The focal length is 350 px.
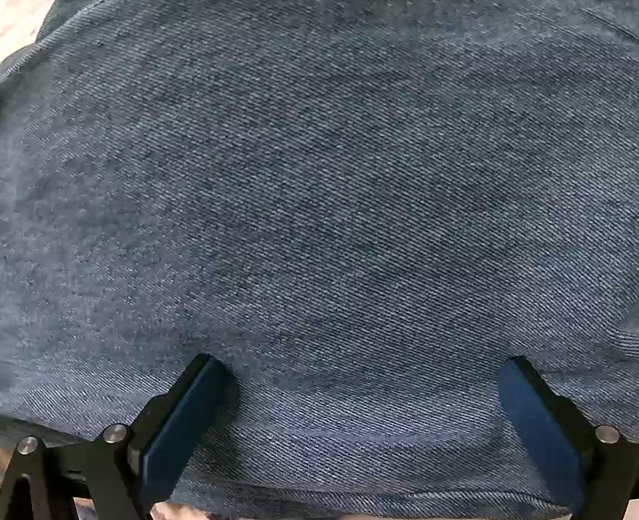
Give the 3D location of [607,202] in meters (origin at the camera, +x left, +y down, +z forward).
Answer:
(-0.102, -0.021, 0.095)

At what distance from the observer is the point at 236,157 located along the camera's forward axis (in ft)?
0.367

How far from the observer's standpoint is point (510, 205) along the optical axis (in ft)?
0.338

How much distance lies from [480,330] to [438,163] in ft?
0.189

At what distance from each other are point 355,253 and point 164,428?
0.078 m

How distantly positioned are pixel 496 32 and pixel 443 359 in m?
0.118

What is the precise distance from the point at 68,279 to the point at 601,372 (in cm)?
22.9

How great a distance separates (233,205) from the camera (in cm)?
11.4

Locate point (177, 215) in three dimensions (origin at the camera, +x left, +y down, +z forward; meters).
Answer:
(0.050, -0.015, 0.117)

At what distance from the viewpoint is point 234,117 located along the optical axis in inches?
4.33

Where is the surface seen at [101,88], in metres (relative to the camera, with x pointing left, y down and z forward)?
(0.093, -0.070, 0.114)

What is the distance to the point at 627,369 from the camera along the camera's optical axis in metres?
0.100

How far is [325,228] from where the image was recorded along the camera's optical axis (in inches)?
4.40

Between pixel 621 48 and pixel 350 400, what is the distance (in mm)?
178

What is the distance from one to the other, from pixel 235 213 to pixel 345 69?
2.34 inches

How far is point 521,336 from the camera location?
0.108 m

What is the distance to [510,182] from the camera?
10.2 cm

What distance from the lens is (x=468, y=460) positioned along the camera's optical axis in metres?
0.113
